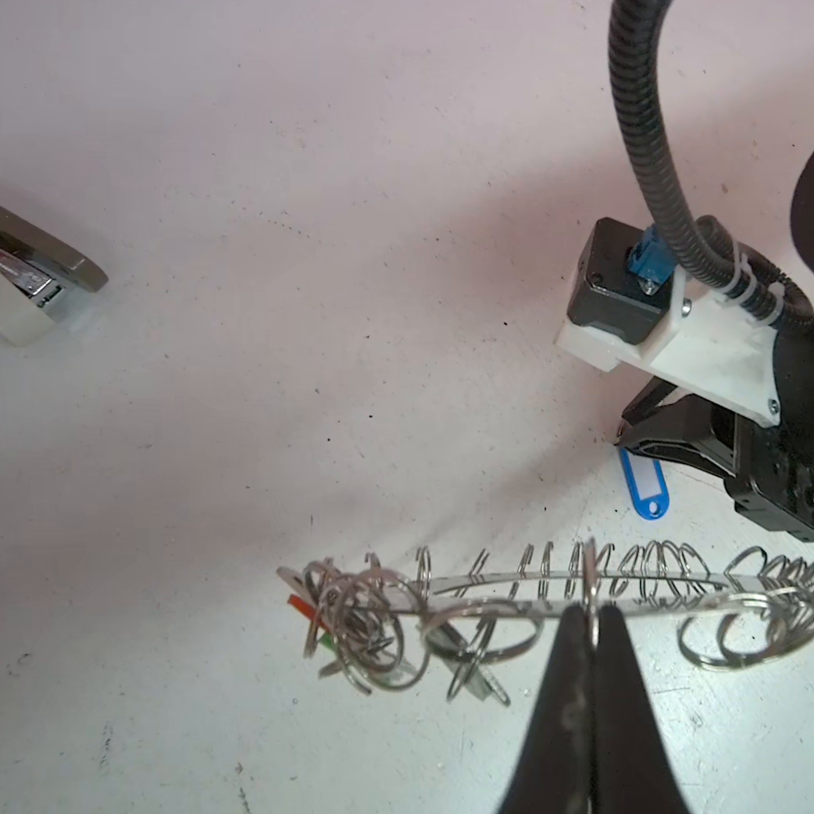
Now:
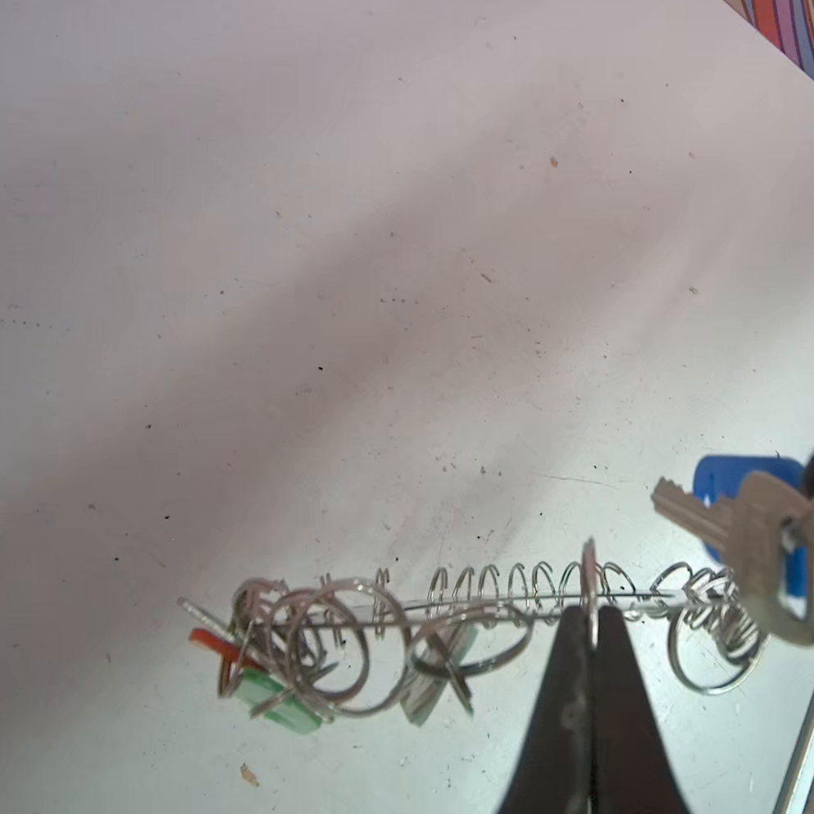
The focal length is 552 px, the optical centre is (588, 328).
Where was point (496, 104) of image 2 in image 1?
[679, 126]
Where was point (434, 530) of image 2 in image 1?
[577, 494]
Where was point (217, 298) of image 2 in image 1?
[430, 245]
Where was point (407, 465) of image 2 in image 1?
[562, 429]
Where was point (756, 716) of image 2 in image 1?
out of view
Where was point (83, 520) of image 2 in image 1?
[306, 402]
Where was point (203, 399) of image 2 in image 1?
[408, 327]
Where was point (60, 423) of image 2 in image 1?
[301, 318]
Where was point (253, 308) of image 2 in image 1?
[457, 260]
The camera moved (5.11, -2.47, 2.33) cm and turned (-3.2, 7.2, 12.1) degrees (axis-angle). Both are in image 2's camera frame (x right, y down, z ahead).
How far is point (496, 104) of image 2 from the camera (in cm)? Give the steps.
Same point in image 1: (679, 126)
Lens distortion: small, but non-square pixels can throw off triangulation
Depth: about 41.2 cm
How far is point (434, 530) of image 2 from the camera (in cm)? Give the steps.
Same point in image 1: (577, 494)
Lens distortion: small, but non-square pixels can throw off triangulation
Depth: about 28.0 cm
